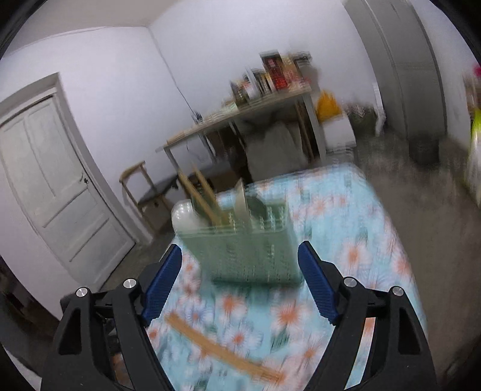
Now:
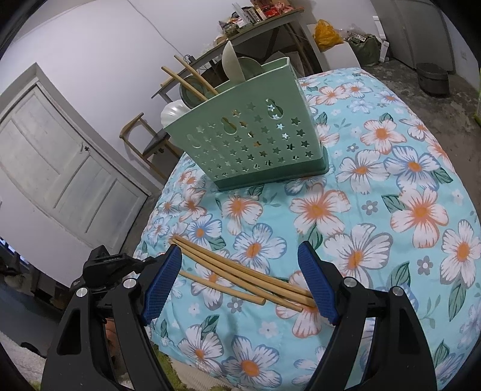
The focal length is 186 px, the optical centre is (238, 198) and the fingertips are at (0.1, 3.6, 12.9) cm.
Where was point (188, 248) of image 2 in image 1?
[184, 327]
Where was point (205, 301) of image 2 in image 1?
[198, 367]
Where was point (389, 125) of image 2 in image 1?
[362, 246]
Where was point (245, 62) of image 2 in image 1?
[252, 205]
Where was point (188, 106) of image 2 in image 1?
[196, 215]
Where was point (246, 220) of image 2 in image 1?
[235, 316]
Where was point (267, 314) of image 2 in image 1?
[245, 383]
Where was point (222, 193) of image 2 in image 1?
[216, 286]
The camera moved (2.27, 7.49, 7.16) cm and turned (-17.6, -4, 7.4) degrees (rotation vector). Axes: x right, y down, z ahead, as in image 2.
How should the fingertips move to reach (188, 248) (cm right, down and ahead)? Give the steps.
In image 1: (184, 327)
Lens distortion: too large to triangulate
Depth: about 25.6 cm
Right of the camera: about -7.2 cm
Down from the camera: about 7.2 cm
Offset = (right, down, depth) - fingertips = (-7.2, 7.2, 25.6) - (0.1, 3.6, 12.9) = (-7.3, 3.6, 12.7) cm
Is that point where the fingertips would close? no
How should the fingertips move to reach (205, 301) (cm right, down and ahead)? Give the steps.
In image 1: (198, 367)
Lens distortion: too large to triangulate
Depth: about 19.0 cm
Right of the camera: about -3.8 cm
Down from the camera: about 12.0 cm
Offset = (right, down, depth) - fingertips = (-3.8, 12.0, 19.0) - (0.1, 3.6, 12.9) = (-3.9, 8.4, 6.1) cm
Is that point where the fingertips would close? no
